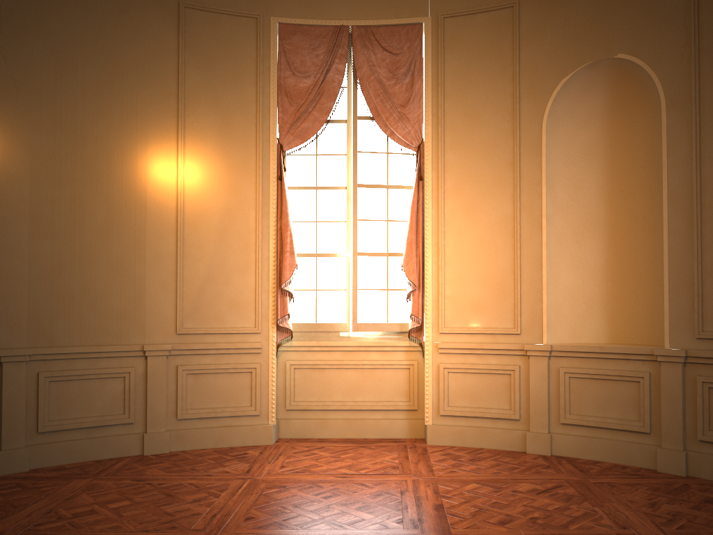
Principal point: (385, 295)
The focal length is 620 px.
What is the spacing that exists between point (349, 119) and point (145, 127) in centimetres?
177

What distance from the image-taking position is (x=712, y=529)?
327cm

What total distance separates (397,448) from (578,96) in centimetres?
333

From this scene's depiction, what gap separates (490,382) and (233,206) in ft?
8.78

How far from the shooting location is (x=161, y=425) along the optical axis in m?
5.04

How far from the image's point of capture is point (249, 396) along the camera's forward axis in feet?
17.6

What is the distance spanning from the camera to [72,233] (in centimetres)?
476

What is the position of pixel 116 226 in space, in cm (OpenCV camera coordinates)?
(-215, -56, 495)

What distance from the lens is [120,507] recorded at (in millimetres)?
3645

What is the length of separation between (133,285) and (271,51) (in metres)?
2.37

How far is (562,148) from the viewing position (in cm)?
524

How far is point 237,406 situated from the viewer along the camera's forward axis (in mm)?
5322

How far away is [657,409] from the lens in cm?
454

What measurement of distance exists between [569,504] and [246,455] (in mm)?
2545

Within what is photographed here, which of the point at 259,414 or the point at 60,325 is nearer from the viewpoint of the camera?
the point at 60,325

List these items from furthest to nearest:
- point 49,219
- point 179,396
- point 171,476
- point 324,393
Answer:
point 324,393 → point 179,396 → point 49,219 → point 171,476

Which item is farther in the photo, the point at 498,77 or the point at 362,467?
the point at 498,77

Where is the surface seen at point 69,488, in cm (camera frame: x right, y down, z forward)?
(-206, 126, 403)

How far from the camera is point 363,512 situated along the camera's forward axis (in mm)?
3557

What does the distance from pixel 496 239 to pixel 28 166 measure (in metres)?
3.69

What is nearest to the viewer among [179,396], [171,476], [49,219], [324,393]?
[171,476]

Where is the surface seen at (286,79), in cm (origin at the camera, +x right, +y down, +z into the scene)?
(-87, -192, 548)
